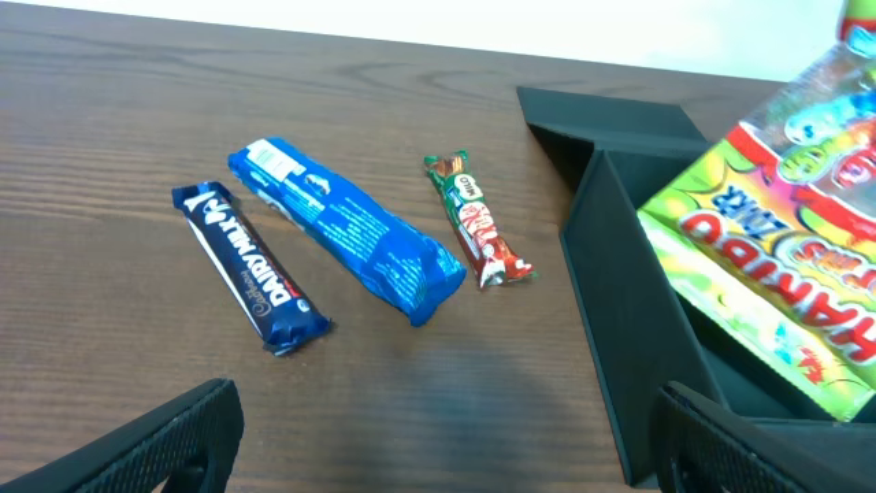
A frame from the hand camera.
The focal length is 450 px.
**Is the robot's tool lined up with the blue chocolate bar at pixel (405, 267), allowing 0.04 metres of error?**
no

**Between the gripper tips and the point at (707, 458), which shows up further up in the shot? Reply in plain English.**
The gripper tips are further up in the shot.

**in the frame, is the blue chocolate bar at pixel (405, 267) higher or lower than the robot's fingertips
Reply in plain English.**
In the frame, the blue chocolate bar at pixel (405, 267) appears higher than the robot's fingertips.

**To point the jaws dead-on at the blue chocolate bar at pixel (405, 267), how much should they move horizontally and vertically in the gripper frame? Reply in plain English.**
To center the blue chocolate bar at pixel (405, 267) on the tool axis, the gripper moves 0.020 metres left and 0.051 metres down.

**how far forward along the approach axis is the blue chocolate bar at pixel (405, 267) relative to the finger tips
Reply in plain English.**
Depth-wise, along the approach, the blue chocolate bar at pixel (405, 267) lies in front of the fingers by 0.154 metres.

